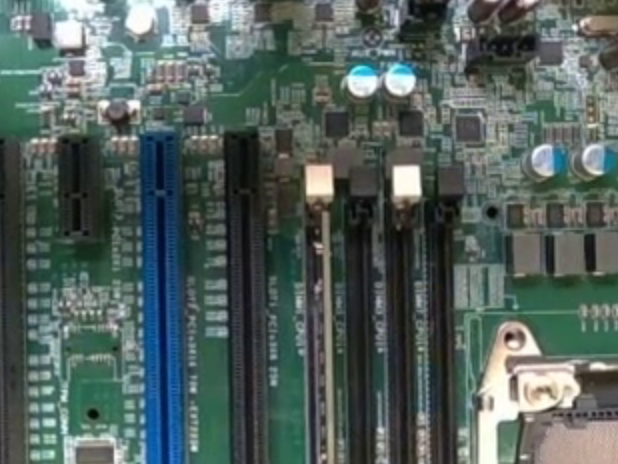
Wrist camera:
<question>How far away from the viewer does the spot at [567, 151] sit? Round it.</question>
<answer>About 20 centimeters.</answer>
<question>distance camera the spot at [181, 273]
Round it.</question>
<answer>About 19 centimeters.</answer>
<question>how far between the spot at [367, 31] and the spot at [133, 129]
Round it.</question>
<answer>About 7 centimeters.</answer>
<question>Would you say the spot at [87, 193] sits under 13 centimeters away from the camera? Answer yes or no.</question>
<answer>No.</answer>
<question>depth from camera for the spot at [595, 61]
Round it.</question>
<answer>About 21 centimeters.</answer>
<question>Depth reading at the spot at [133, 129]? Round it.</question>
<answer>About 20 centimeters.</answer>
<question>How much distance separates the camera from the spot at [561, 275]? Round it.</question>
<answer>About 20 centimeters.</answer>
